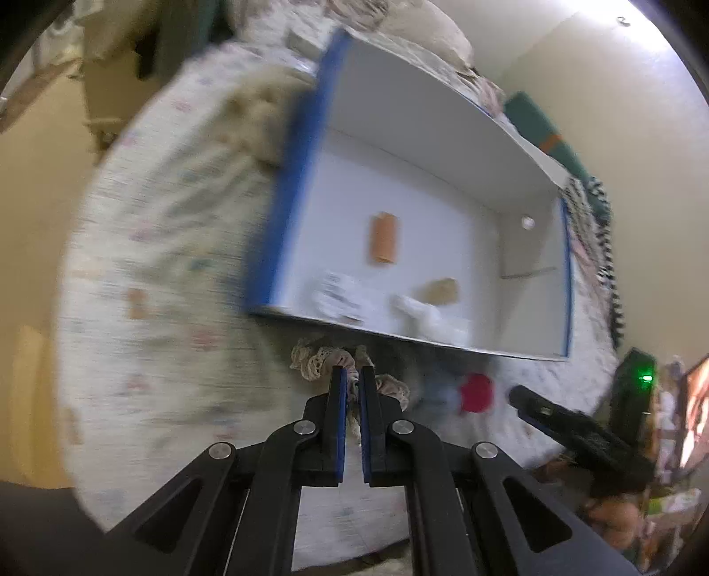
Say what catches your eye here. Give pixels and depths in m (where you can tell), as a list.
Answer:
- orange roll (384,238): 0.266 m
- pale patterned cover (155,265): 0.179 m
- beige lace scrunchie (312,361)
- blue-and-white box (283,212): 0.123 m
- green cloth (543,129): 0.935 m

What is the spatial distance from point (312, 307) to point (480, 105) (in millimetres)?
1096

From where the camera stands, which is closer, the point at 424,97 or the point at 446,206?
the point at 424,97

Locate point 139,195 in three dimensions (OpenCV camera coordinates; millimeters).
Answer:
(-198, -99, 184)

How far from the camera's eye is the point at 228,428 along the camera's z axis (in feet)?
0.563

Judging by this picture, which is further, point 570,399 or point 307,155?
point 570,399

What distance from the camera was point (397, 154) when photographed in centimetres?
29.5

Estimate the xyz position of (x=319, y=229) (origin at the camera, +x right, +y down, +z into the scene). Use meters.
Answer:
(-0.030, -0.068, 0.250)

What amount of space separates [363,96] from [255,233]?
171 millimetres

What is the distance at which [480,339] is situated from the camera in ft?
1.097

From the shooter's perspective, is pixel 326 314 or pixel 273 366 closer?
pixel 273 366

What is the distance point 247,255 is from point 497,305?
1.098 ft

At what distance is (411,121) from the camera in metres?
0.236

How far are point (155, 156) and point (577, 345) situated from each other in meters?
0.828

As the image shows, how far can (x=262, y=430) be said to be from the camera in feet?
0.597

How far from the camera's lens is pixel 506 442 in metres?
0.299

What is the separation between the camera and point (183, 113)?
21.1 centimetres

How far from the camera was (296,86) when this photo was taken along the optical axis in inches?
8.60
